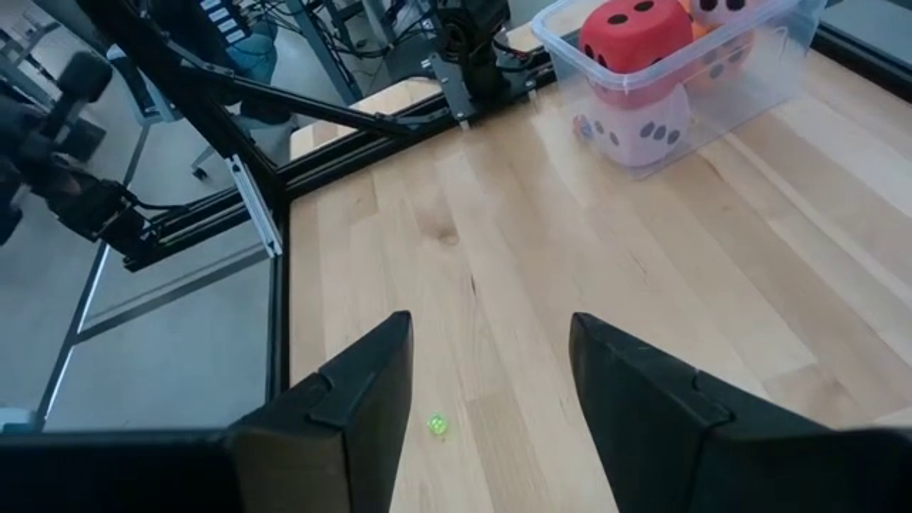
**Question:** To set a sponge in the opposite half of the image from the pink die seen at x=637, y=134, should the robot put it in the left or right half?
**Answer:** Left

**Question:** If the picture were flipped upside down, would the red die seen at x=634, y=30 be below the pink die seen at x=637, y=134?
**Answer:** Yes

